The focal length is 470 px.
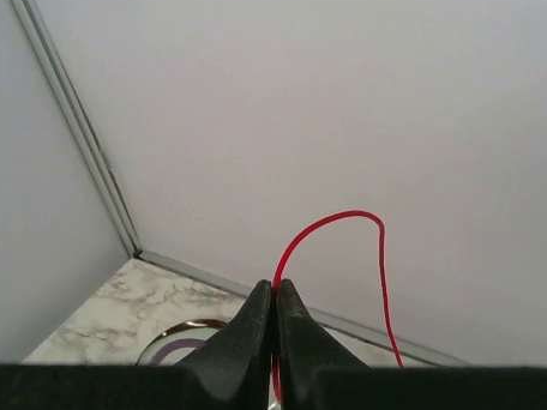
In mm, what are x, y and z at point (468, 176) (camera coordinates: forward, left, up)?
(563, -234, 34)

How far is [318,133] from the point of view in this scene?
64.8 centimetres

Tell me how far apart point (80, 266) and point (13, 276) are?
14.7 centimetres

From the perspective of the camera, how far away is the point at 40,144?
0.901 metres

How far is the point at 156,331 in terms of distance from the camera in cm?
87.3

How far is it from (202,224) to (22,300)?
0.378 m

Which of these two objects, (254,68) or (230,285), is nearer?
(254,68)

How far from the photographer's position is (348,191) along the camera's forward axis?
67.8 cm

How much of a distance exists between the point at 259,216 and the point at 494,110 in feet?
1.395

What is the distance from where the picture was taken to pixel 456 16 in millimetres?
472

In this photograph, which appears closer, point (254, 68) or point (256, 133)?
point (254, 68)

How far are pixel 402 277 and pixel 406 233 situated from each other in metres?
0.090

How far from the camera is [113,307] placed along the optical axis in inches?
37.01

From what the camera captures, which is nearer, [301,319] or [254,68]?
[301,319]

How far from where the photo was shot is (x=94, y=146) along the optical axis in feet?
3.171

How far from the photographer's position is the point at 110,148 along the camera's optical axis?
0.945m

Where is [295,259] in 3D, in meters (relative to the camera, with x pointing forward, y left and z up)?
(0.834, -0.039, -0.097)

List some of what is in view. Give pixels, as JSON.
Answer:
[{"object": "red wire", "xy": [382, 260]}]
